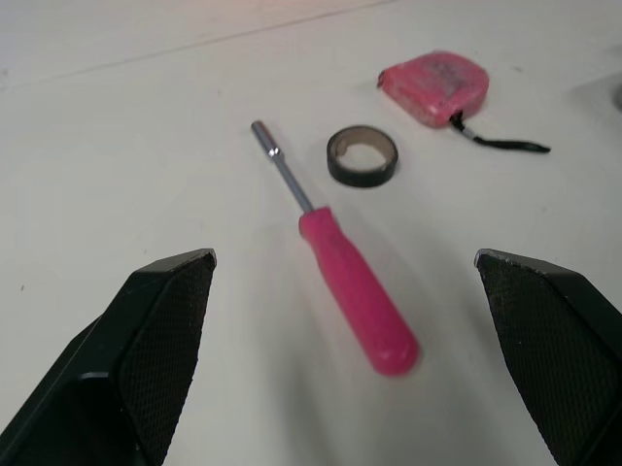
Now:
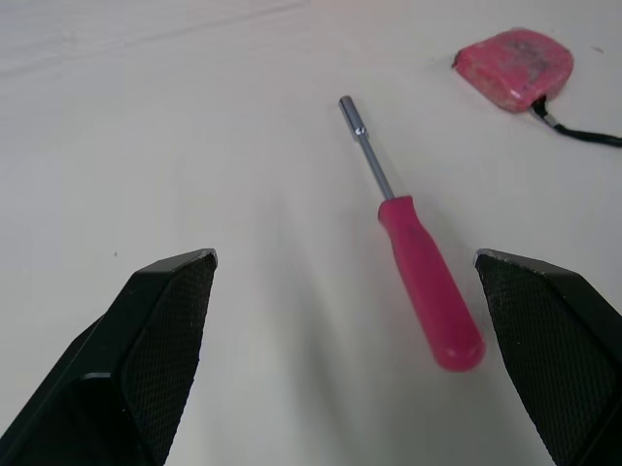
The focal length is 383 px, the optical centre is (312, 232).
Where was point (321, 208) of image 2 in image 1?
[242, 225]
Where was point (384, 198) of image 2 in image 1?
[302, 212]
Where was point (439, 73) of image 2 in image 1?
[366, 93]
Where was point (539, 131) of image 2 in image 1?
[460, 144]
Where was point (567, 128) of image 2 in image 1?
[484, 139]
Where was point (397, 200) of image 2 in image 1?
[316, 212]
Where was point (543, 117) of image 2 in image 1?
[462, 131]
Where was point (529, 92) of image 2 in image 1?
[445, 107]
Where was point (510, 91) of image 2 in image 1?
[428, 107]
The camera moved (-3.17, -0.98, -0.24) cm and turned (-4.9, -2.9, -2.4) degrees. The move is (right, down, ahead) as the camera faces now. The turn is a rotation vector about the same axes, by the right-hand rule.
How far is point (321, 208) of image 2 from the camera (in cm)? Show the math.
Match in image 1: (242, 225)
Lens distortion: small
Without the rotation = (242, 225) rotated by (4.9, 2.9, 2.4) degrees = (263, 190)
Disparity in x = 263 - 321 = -58 px
Pixels from centre = 263 - 312 = -49 px
Depth = (focal length * move right - pixels from centre * move ahead) / disparity = (383 * (-3.17) - (-49) * (-0.24)) / (-58) = (-1214.11 - 11.76) / (-58) = -1225.87 / (-58) = 21.1 cm
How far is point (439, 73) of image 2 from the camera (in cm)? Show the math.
Match in image 1: (366, 93)
Lens distortion: small
Without the rotation = (366, 93) rotated by (4.9, 2.9, 2.4) degrees = (395, 56)
Disparity in x = 395 - 439 = -44 px
Pixels from centre = 395 - 312 = 83 px
Depth = (focal length * move right - pixels from centre * move ahead) / disparity = (383 * (-3.17) - 83 * (-0.24)) / (-44) = (-1214.11 - (-19.92)) / (-44) = -1194.19 / (-44) = 27.1 cm
